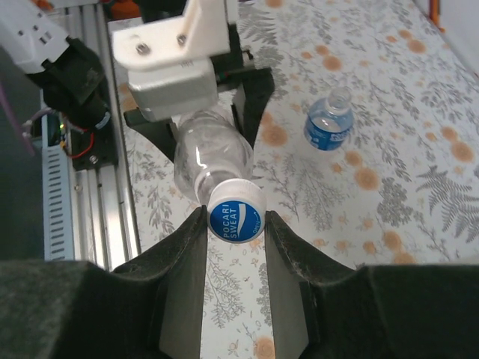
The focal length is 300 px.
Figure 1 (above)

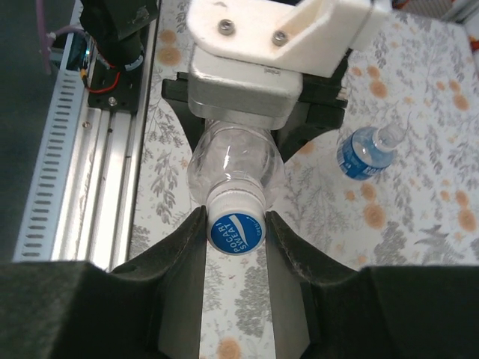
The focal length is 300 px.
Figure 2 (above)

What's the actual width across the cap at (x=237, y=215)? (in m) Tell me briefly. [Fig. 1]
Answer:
In reality, the cap at (x=237, y=215) is 0.027 meters wide.
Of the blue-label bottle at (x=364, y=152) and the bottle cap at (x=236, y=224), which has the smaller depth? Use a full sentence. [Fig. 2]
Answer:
Out of the blue-label bottle at (x=364, y=152) and the bottle cap at (x=236, y=224), closest to the camera is the bottle cap.
